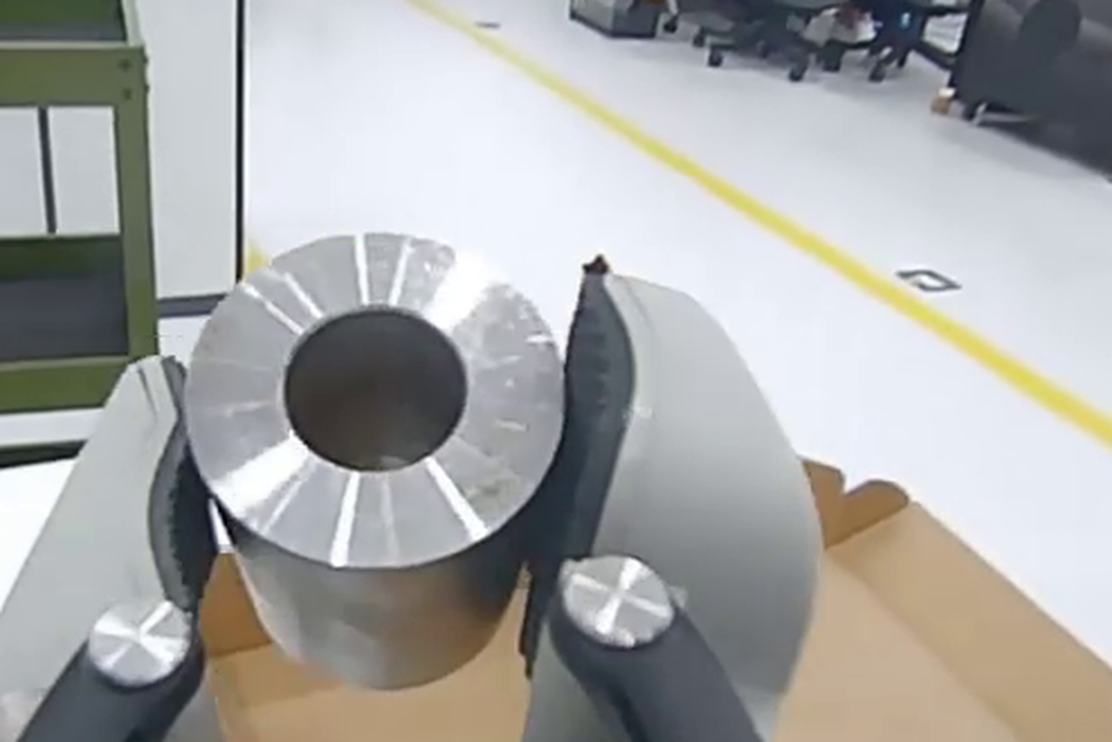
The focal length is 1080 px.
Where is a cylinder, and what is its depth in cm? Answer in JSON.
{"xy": [387, 545], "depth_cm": 10.5}
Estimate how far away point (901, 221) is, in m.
2.59
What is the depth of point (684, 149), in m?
2.95
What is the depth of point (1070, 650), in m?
0.56
